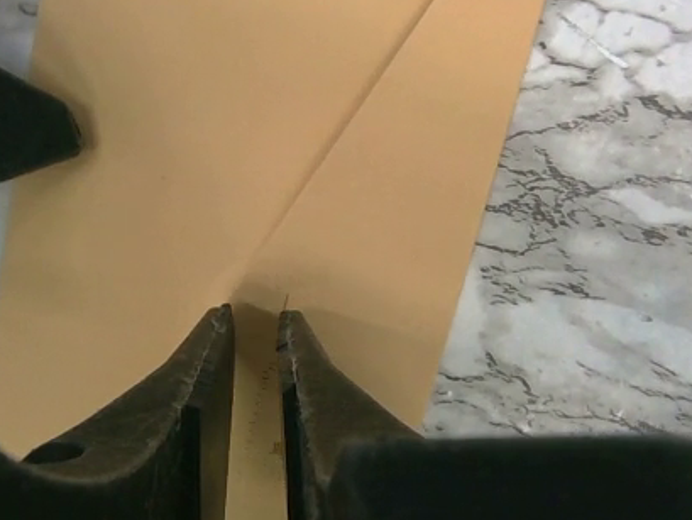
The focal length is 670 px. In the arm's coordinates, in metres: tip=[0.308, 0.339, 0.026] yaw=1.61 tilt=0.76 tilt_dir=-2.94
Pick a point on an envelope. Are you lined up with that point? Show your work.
Envelope: pixel (288, 82)
Going straight down, the gripper lands at: (261, 319)
Error right in the image ≈ 0.007 m
Error up in the image ≈ 0.054 m
Image right, in the arm's axes = (cos(yaw), sin(yaw)) = (cos(1.61), sin(1.61)) = (-0.039, 0.999)
Image up, in the arm's axes = (-sin(yaw), cos(yaw)) = (-0.999, -0.039)
Move = error right × image right + error up × image up = 0.007 × (-0.039, 0.999) + 0.054 × (-0.999, -0.039) = (-0.054, 0.005) m
New position = tip + move = (0.308, 0.339) + (-0.054, 0.005) = (0.254, 0.344) m
Length of the move = √((-0.054)² + 0.005²) = 0.054 m
Lined up (within 0.02 m)? 0.054 ≥ 0.02, so no
